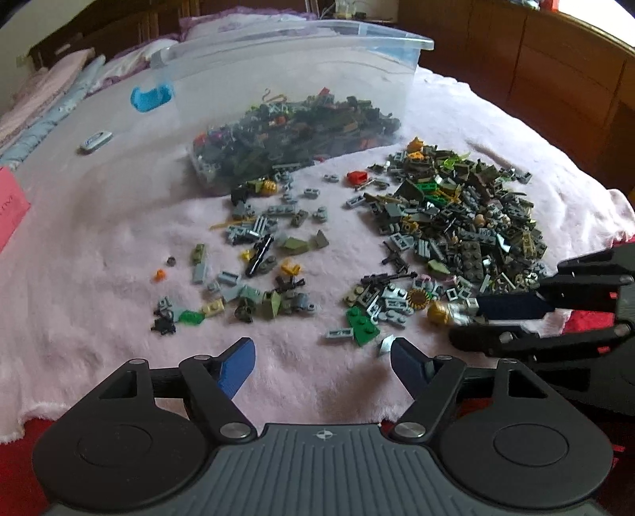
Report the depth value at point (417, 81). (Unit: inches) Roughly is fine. Around 21 in.
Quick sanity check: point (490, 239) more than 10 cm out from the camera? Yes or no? Yes.
